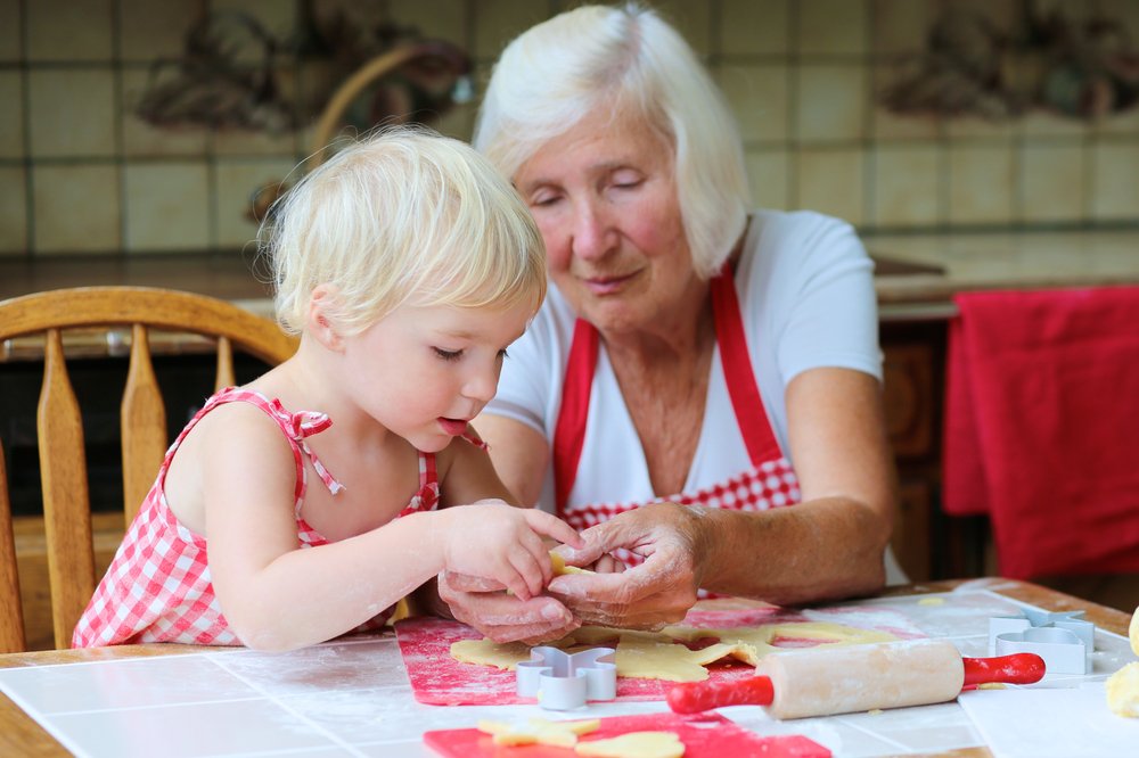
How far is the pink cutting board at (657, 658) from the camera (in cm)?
172.7
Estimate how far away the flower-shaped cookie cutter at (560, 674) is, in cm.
165.7
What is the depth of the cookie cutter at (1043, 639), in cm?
172.2
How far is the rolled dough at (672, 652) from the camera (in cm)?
174.6
